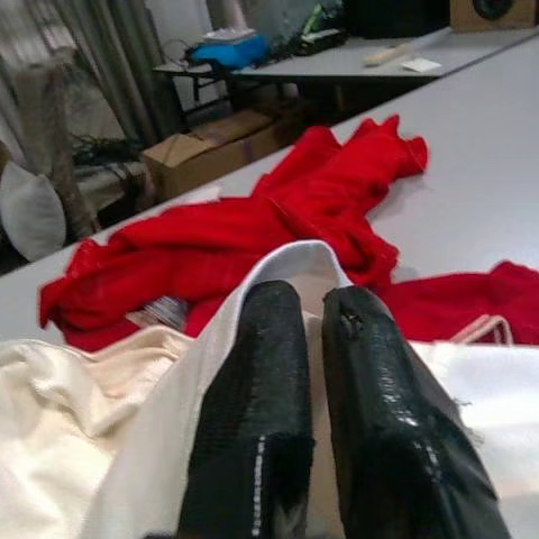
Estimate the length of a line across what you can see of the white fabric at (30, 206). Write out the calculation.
Actual size ≈ 15.5 cm
Edge pixels: (2, 221), (56, 194)
Apparent size = √((56 - 2)² + (221 - 194)²) = 60 px
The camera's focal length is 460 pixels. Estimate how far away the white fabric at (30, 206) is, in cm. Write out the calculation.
Depth = focal length × actual size / apparent size = 460 × 15.5 / 60 = 118.8 cm
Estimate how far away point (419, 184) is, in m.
0.51
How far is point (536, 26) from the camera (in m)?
1.01
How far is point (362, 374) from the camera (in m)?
0.07
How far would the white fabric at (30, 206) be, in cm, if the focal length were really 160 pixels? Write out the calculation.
Depth = focal length × actual size / apparent size = 160 × 15.5 / 60 = 41.3 cm
